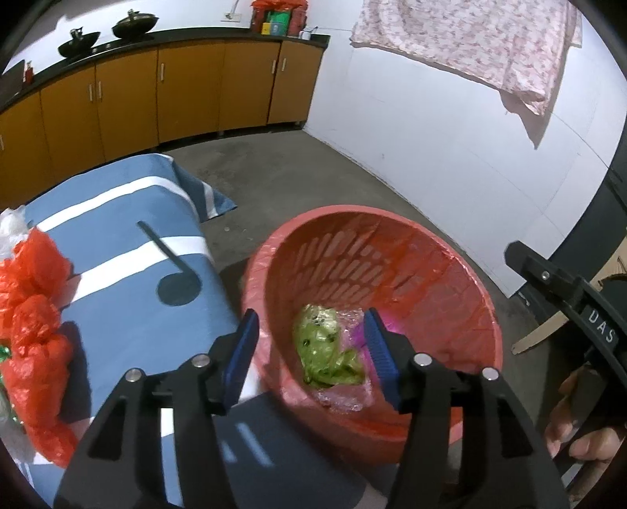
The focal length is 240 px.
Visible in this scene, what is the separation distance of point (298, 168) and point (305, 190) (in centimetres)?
23.9

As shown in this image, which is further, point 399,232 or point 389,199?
point 389,199

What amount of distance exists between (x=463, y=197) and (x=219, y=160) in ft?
4.508

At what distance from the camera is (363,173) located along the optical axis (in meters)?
1.485

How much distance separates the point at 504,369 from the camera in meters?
0.682

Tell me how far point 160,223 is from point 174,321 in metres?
0.112

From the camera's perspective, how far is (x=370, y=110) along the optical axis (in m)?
1.282

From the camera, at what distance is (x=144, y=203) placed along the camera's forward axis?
217 mm

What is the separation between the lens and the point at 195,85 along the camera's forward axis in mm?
1033

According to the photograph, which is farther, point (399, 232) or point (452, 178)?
point (452, 178)

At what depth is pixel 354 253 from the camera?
0.333m

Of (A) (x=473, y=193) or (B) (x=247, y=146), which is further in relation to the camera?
(B) (x=247, y=146)

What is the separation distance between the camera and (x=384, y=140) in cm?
130.2

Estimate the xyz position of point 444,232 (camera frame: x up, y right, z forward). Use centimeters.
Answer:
(13.4, 74.7, 121.7)

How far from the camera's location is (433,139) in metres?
1.059

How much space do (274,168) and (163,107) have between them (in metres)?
0.812

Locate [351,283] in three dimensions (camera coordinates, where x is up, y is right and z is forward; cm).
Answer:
(-4.2, 6.1, 36.8)

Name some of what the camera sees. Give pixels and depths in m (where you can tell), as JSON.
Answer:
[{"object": "red slatted basket", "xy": [463, 274], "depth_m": 0.265}, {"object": "floral cloth", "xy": [470, 43]}, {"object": "green paw-print bag", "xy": [325, 349]}, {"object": "blue striped cloth", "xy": [129, 251], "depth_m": 0.173}]
